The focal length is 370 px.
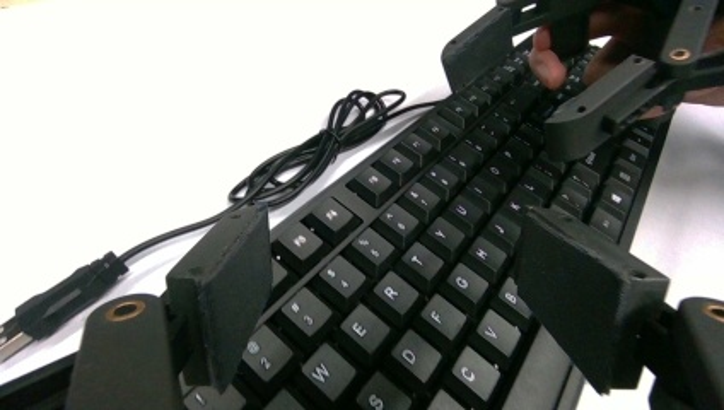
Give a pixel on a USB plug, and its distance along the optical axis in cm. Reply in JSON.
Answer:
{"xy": [58, 299], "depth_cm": 13.2}

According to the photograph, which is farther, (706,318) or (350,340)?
(350,340)

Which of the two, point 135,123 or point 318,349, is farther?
point 135,123

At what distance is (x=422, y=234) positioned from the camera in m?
0.166

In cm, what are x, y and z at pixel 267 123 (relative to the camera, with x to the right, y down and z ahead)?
(-5.7, -4.9, 22.3)

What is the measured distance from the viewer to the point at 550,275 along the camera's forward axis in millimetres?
83

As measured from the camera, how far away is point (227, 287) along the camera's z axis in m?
0.069

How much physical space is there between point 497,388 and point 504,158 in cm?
12.1

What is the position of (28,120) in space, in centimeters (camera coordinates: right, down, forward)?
(-17.5, -4.4, 19.3)

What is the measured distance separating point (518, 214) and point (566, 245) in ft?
0.346

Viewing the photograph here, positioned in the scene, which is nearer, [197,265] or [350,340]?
[197,265]

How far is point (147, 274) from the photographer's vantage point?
15.1 cm

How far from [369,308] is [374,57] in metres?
0.219

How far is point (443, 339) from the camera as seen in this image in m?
0.134

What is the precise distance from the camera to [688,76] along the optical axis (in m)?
0.133

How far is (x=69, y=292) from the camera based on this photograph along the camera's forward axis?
0.439 ft

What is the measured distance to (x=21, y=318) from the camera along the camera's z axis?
0.125 meters

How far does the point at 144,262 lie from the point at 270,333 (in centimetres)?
7.1
